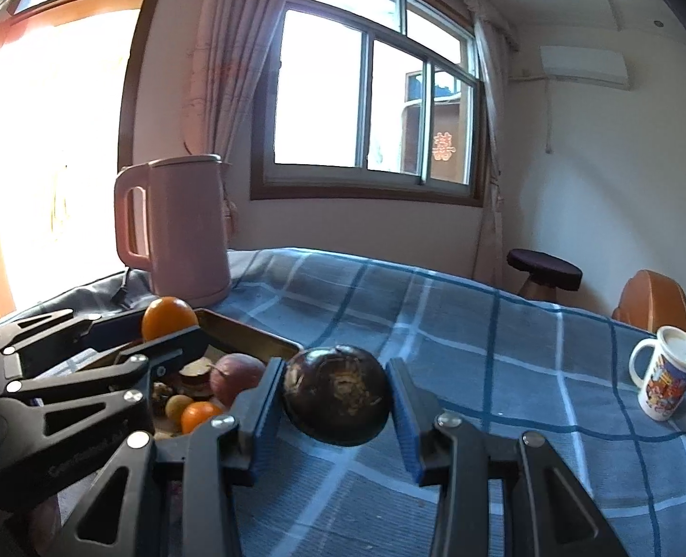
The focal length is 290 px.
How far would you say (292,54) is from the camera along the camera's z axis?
1.09 metres

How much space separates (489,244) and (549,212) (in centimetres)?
63.8

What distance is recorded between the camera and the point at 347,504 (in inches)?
5.88

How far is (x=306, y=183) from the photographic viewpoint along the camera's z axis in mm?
1301

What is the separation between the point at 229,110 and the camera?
2.842 ft

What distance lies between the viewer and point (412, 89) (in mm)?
1585

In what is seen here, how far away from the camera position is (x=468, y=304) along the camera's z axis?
379 millimetres

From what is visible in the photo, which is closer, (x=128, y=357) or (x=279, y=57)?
(x=128, y=357)

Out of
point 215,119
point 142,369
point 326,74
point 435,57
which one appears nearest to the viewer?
point 142,369

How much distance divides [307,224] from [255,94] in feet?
2.13

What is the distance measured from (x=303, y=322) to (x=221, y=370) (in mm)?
182

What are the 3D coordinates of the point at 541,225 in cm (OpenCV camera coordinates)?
(170.0, -46.6, 205.1)

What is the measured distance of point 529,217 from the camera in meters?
2.14

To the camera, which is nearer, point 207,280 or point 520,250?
point 207,280

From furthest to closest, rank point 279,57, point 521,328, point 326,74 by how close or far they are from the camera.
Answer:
1. point 326,74
2. point 279,57
3. point 521,328

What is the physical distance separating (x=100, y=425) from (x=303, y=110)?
4.825ft

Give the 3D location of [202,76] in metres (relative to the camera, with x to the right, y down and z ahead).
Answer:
(-0.493, -0.736, 0.772)

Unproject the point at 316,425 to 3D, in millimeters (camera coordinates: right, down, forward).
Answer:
(-9, 51, 93)

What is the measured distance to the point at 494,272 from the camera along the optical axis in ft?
7.44

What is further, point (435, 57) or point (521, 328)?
point (435, 57)

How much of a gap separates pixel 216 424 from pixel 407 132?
6.358 ft

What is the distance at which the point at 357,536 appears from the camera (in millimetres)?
127

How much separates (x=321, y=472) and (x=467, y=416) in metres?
0.15
